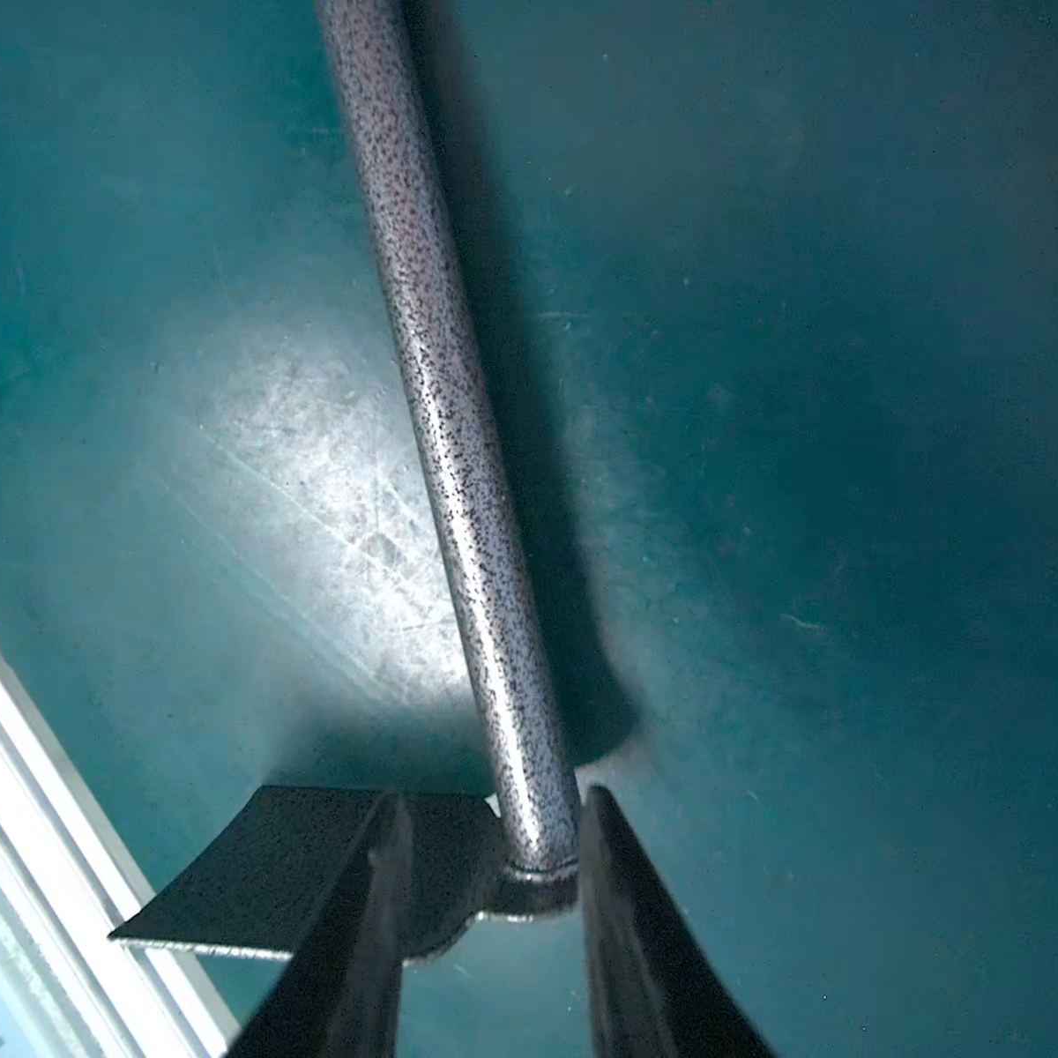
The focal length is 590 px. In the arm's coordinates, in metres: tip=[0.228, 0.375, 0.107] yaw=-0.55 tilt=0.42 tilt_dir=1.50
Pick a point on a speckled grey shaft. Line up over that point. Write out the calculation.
Speckled grey shaft: at (372, 71)
Spot straight below the gripper: (530, 691)
Offset right in the picture: about -0.043 m
Offset up in the picture: about 0.151 m
Picture right, in the arm's axes = (cos(yaw), sin(yaw)) = (cos(-0.55), sin(-0.55)) = (0.853, -0.523)
Picture up, in the arm's axes = (-sin(yaw), cos(yaw)) = (0.523, 0.853)
Move = offset right * picture right + offset up * picture up = -0.043 * (0.853, -0.523) + 0.151 * (0.523, 0.853) = (0.042, 0.151) m
Goal = tip + move = (0.228, 0.375) + (0.042, 0.151) = (0.270, 0.526) m
Length of the move = sqrt(0.042^2 + 0.151^2) = 0.157 m
Lined up before moving (within 0.02 m)? 0.157 >= 0.02, so no
